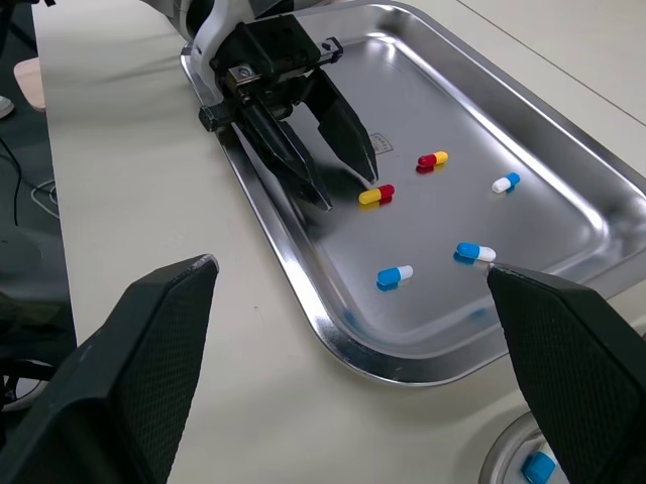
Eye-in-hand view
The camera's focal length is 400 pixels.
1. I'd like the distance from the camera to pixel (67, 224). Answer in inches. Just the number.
8.8
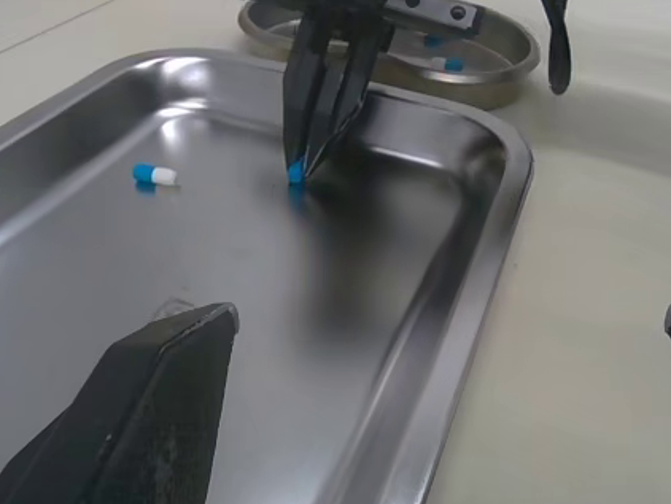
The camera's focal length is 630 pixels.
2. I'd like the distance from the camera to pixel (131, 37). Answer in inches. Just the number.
15.7
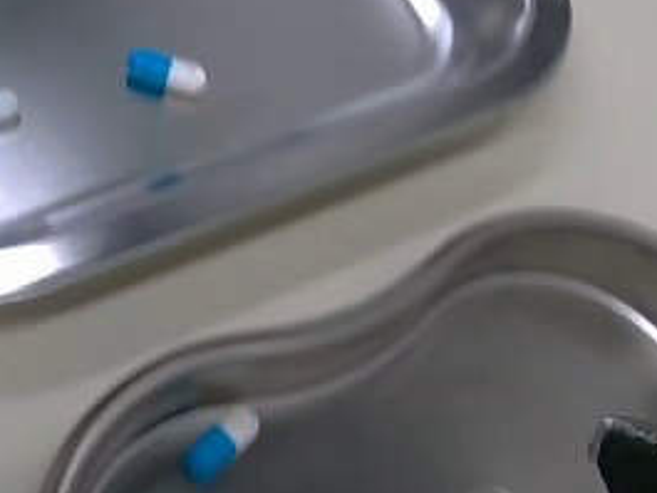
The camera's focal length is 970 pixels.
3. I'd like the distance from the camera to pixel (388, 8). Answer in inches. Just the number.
11.1
